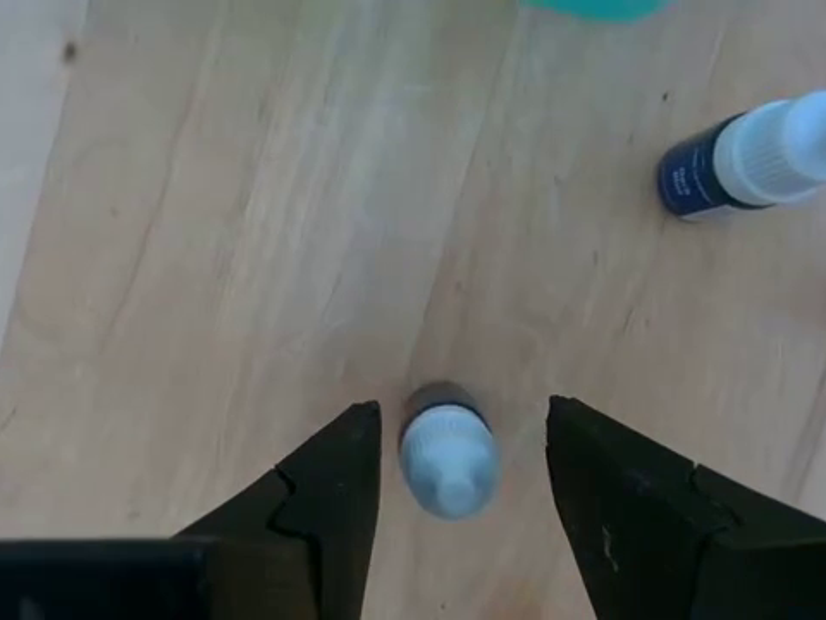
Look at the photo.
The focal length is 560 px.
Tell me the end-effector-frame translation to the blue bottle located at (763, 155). 0.051 m to the right, 0.049 m up and 0.002 m forward.
